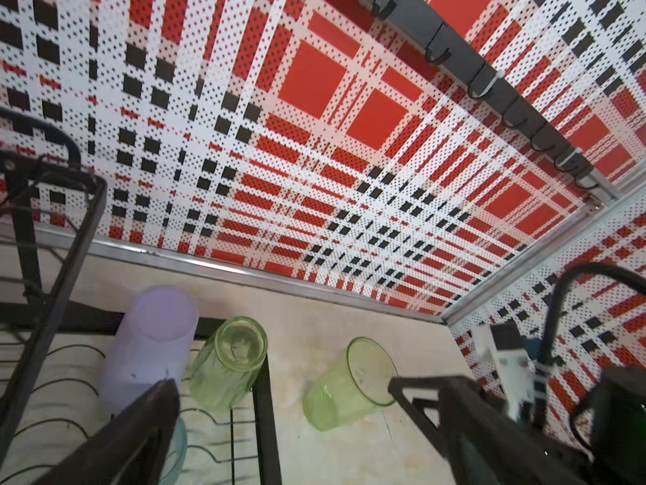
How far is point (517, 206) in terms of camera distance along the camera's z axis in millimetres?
610

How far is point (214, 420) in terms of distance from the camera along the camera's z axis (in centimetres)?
33.2

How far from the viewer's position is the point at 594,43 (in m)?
0.40

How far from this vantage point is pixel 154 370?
0.24 meters

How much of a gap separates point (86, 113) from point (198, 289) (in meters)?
0.28

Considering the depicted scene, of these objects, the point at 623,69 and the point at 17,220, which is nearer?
the point at 17,220

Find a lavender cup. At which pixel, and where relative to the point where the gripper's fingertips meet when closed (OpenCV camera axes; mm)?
[152,348], offset (-141, 36, 131)

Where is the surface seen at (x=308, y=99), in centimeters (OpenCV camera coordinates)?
(-2.1, -18.4, 37.1)

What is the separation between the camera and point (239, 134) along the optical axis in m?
0.39

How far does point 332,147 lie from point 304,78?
10.8 cm

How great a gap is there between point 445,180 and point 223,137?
402 mm

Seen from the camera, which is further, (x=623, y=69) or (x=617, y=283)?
(x=617, y=283)

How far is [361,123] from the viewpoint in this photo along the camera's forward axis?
0.41 metres

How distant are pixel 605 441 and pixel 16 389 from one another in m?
0.37

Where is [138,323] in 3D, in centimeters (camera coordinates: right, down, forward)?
(-16.0, 6.6, 22.6)

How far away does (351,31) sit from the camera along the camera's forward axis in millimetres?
325

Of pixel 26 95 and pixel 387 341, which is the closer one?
pixel 26 95

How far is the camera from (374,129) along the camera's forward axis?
0.42m
